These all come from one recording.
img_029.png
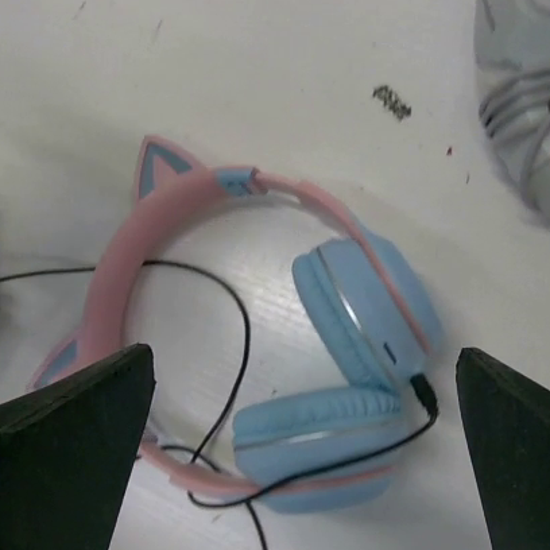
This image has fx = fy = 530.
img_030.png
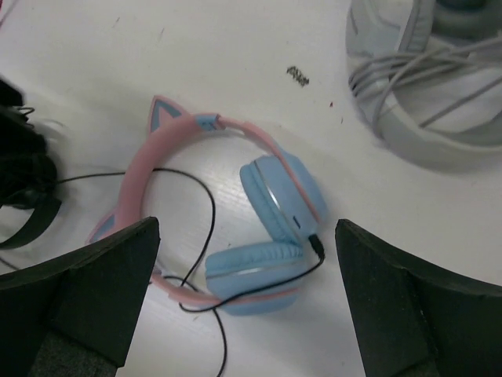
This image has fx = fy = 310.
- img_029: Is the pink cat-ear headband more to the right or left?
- left
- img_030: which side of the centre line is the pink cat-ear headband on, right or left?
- left
